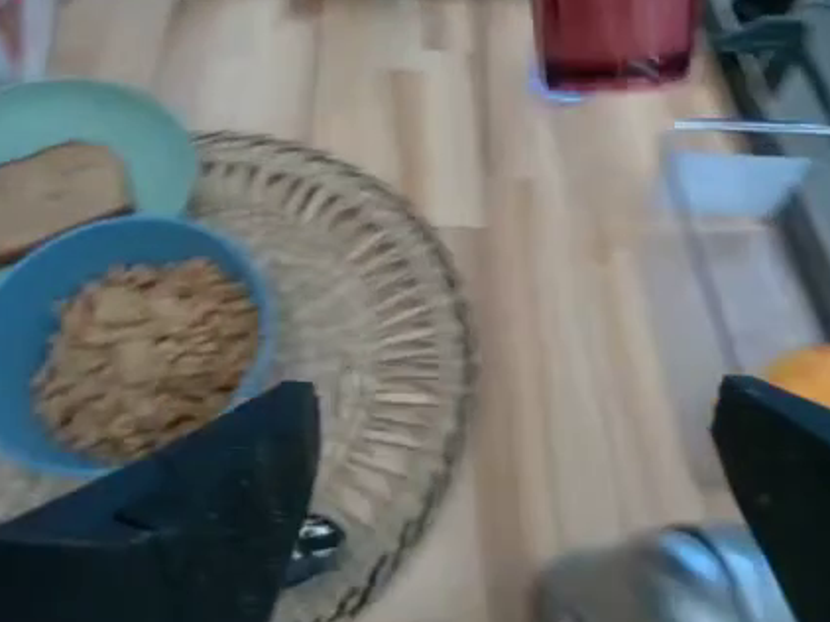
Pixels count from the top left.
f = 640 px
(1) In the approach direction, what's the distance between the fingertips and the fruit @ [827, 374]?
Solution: Roughly 24.1 cm.
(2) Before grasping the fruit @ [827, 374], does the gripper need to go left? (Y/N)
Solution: N.
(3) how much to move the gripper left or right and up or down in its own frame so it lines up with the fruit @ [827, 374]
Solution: 20.5 cm to the right and 12.7 cm down.
